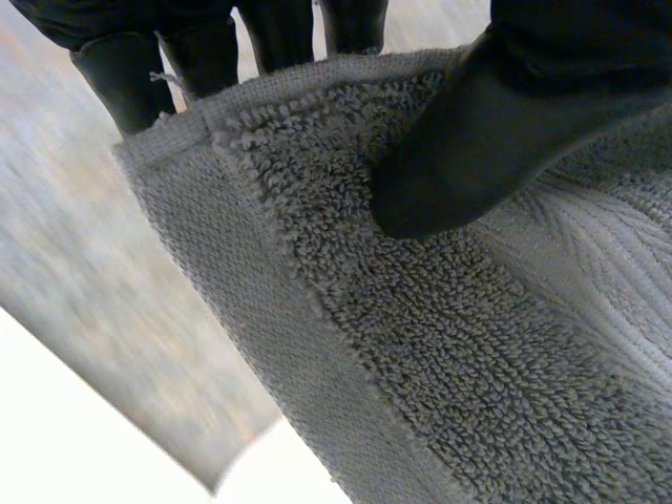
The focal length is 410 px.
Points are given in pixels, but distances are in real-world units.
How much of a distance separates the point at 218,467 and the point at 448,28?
694mm

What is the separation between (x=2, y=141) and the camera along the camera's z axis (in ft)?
1.557

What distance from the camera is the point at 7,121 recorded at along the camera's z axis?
0.472 m

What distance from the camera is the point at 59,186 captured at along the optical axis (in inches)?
19.51

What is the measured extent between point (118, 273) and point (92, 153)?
150 mm

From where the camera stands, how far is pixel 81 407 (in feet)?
1.605

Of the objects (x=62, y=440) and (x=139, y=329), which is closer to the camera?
(x=62, y=440)

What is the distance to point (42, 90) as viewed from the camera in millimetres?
474

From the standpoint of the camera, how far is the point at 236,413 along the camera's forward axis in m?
0.577

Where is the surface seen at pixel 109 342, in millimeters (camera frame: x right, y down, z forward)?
(-295, 113, 531)

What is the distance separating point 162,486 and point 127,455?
0.056 metres

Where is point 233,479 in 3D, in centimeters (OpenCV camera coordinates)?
(-13.9, 30.1, 55.0)

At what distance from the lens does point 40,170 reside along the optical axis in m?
0.489

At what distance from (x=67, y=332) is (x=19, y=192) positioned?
0.180 m

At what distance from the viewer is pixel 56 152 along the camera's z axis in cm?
48.9

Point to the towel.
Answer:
(420, 348)
